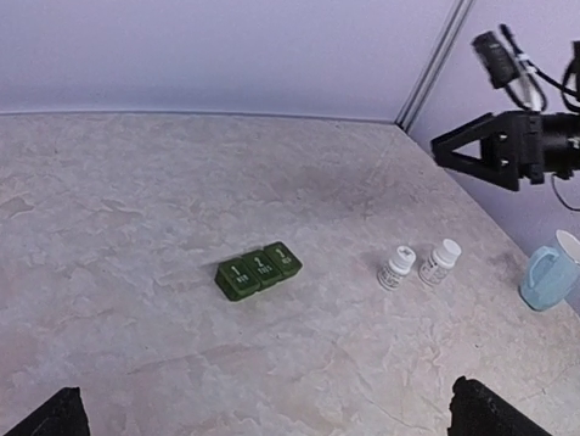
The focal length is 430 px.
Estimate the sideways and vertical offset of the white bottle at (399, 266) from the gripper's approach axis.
right 159mm / down 194mm

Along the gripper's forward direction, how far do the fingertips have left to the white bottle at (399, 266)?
336mm

